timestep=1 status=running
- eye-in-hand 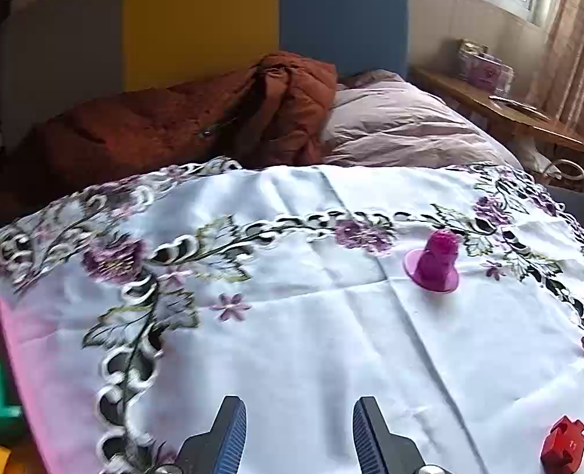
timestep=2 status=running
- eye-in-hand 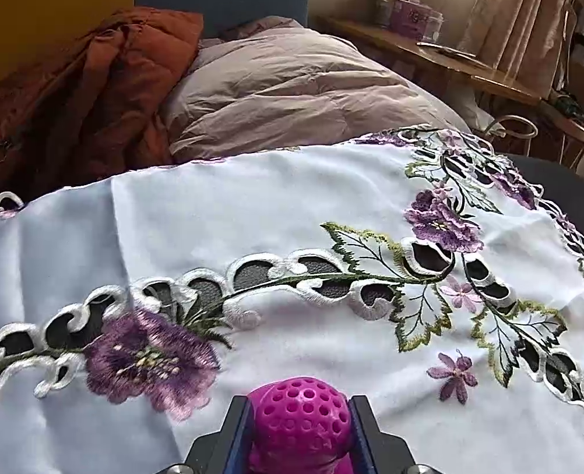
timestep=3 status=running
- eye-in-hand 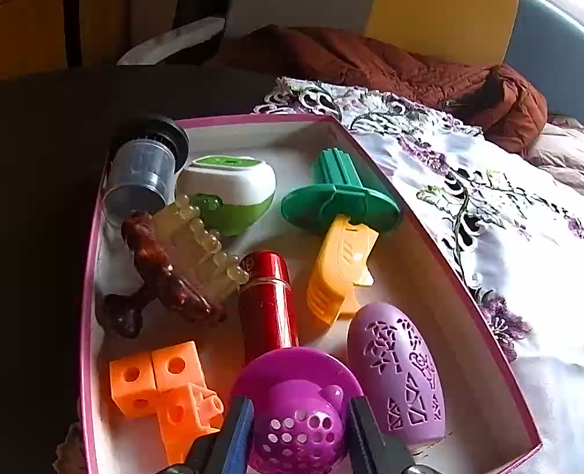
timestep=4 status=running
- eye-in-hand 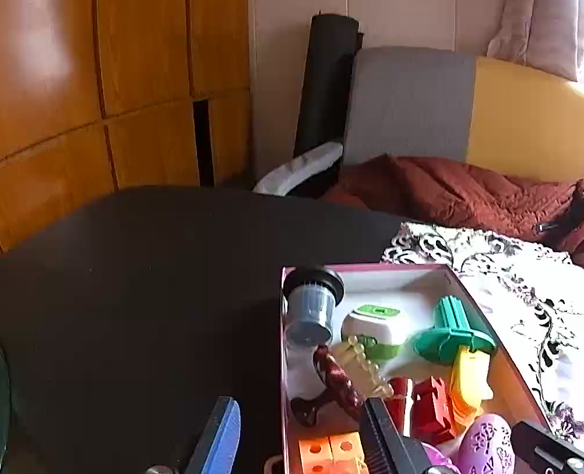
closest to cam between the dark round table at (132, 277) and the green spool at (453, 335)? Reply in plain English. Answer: Closer: the green spool
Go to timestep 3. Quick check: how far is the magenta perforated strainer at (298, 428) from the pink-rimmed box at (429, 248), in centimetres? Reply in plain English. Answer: It comes to 14.8 cm.
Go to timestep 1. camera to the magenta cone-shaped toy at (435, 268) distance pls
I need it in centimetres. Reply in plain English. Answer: About 30.2 cm from the camera.
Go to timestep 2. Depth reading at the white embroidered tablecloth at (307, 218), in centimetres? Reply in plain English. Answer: The depth is 22.4 cm.
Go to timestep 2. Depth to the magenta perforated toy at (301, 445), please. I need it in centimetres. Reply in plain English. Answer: Looks like 8.9 cm.
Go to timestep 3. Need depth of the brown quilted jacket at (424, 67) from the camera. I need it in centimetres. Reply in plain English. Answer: Depth: 73.1 cm.
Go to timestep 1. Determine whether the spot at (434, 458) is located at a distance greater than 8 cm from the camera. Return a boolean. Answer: True
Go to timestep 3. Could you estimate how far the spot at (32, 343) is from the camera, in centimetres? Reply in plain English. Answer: I'd estimate 15.3 cm.
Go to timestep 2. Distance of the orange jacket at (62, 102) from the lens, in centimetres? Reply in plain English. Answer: It's roughly 36.0 cm from the lens.
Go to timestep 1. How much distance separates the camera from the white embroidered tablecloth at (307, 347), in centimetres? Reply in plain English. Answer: Around 23.8 cm.
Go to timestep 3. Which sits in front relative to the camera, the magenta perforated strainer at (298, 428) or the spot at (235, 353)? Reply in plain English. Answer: That would be the magenta perforated strainer at (298, 428).
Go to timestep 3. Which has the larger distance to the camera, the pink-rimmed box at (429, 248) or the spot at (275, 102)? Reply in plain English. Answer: The spot at (275, 102) is further.
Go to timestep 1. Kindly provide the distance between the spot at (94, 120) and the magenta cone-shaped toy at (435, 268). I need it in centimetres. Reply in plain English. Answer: The distance is about 67.2 cm.
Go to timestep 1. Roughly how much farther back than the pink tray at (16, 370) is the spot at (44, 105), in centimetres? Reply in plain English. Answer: My estimate is 55.2 cm.
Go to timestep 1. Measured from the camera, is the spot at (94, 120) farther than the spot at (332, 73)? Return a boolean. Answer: False
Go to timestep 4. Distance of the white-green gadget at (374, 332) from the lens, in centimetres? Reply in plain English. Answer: Roughly 25.9 cm.
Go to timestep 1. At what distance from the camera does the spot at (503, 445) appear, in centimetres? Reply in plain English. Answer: About 18.1 cm.
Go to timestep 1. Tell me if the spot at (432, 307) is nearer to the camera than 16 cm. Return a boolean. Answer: False
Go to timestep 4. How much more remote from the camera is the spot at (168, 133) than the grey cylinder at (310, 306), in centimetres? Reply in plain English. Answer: About 78.7 cm further away.
